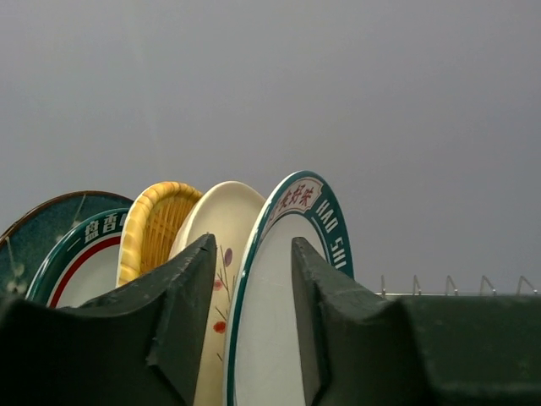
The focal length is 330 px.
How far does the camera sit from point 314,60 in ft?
1.27

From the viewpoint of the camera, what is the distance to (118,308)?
69mm

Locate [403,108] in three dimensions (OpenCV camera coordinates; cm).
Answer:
(16.1, -11.2, 38.1)

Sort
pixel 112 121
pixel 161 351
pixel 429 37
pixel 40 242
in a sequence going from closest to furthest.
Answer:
pixel 161 351, pixel 40 242, pixel 429 37, pixel 112 121

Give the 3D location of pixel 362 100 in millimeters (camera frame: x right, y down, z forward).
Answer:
(115, -124, 389)

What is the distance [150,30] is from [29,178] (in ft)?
1.02

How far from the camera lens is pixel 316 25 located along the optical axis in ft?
1.24

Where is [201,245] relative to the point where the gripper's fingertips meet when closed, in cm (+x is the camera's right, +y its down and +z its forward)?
(-1.8, -0.2, -2.3)

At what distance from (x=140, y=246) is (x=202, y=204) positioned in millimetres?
38

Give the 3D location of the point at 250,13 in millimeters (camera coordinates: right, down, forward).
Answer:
(-16, -228, 391)

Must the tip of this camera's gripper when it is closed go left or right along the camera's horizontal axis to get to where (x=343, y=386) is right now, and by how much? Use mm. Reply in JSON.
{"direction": "right", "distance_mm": 19}

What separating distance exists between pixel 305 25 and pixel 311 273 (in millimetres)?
365

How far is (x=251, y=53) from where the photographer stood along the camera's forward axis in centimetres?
40.3

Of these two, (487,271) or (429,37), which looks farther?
(487,271)

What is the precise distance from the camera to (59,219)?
23.2 cm

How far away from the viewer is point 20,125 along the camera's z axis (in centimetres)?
50.4

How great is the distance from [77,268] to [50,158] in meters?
0.38

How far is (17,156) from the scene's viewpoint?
1.709 ft

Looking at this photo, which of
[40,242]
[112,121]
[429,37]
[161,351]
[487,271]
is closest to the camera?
[161,351]

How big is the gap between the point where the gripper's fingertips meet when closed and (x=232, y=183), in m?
0.08

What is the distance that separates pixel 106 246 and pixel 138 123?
270mm

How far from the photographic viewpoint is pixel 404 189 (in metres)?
0.41

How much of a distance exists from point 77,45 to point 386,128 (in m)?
0.43

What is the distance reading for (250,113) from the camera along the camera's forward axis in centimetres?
42.4

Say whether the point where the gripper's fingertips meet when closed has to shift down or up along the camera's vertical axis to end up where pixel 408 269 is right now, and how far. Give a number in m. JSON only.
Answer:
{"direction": "down", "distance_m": 0.066}

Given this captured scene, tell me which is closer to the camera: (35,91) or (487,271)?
(487,271)
